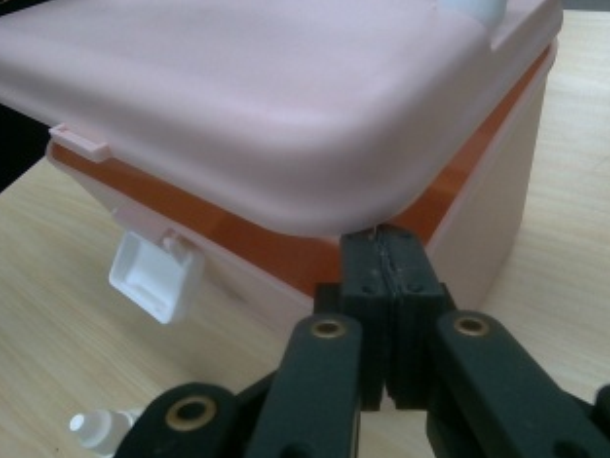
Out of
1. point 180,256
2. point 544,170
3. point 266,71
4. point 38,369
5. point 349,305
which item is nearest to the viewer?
point 349,305

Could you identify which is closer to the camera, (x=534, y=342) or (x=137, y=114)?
(x=137, y=114)

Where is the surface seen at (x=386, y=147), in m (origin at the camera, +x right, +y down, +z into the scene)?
(0.017, -0.017, 0.085)

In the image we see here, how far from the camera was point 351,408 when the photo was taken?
0.052 m

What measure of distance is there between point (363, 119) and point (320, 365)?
0.156ft

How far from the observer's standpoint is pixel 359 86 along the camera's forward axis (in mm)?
88

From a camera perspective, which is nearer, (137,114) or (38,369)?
(137,114)

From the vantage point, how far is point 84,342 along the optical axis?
1.025 feet

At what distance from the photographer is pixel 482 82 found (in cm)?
10.8

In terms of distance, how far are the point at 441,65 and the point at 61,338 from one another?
13.02 inches

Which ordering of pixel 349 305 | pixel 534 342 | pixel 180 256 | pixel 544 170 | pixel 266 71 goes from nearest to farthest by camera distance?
pixel 349 305
pixel 266 71
pixel 180 256
pixel 534 342
pixel 544 170

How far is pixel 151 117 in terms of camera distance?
0.111 metres

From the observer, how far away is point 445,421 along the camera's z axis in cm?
6.9

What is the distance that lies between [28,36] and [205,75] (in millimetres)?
122

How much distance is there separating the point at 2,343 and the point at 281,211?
343mm

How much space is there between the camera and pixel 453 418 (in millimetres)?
66

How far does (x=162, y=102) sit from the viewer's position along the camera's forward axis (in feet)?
0.346

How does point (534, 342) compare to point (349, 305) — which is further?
point (534, 342)

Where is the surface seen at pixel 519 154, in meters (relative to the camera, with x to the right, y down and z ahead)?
(0.092, -0.032, 0.175)

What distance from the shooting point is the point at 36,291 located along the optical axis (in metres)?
0.361

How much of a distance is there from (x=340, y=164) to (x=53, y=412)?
294mm

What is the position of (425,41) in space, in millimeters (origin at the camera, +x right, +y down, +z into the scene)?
(28, -43, 96)

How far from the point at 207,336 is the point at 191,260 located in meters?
0.131
